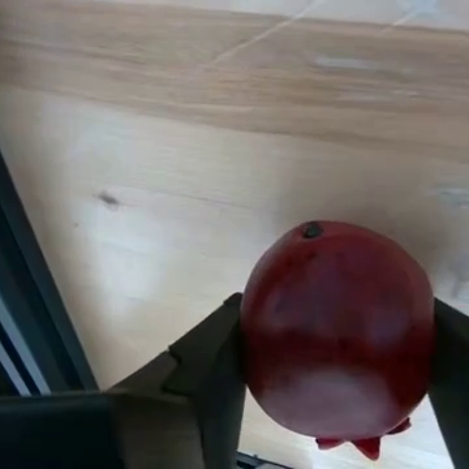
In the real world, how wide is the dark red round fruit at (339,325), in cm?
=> 4.0 centimeters
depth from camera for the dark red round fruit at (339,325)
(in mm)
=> 84 millimeters
